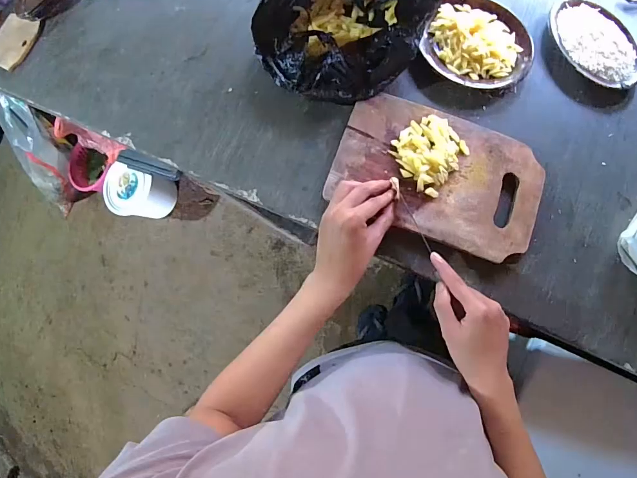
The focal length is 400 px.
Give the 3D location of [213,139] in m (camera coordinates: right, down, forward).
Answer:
(-0.164, -0.155, 0.590)

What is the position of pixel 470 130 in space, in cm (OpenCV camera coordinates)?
(21.6, -15.5, 52.1)

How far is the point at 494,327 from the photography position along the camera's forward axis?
0.411m

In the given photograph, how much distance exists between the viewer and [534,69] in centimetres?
52.2

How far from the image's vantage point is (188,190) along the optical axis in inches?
62.21

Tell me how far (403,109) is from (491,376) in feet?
1.225

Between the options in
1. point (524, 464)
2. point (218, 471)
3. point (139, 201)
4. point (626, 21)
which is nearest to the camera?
point (218, 471)

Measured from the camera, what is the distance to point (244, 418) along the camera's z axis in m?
0.453

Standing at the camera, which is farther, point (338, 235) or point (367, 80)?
point (367, 80)

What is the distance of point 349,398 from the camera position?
381 millimetres

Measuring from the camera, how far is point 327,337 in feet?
4.681

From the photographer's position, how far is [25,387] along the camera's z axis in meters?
1.659

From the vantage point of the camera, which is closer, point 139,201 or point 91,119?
point 91,119

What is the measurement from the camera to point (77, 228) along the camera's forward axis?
1.676 metres

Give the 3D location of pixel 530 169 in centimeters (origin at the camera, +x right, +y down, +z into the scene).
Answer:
(29.6, -9.9, 49.4)

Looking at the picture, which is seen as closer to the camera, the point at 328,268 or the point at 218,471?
the point at 218,471

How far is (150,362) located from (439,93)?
1.577 meters

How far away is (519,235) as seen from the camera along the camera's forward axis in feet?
1.612

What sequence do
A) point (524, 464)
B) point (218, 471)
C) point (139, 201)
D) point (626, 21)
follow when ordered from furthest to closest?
point (139, 201) → point (626, 21) → point (524, 464) → point (218, 471)

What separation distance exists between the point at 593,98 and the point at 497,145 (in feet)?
0.691

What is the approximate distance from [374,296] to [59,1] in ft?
4.459

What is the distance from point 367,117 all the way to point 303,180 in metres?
0.129

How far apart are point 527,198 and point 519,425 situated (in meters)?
0.301
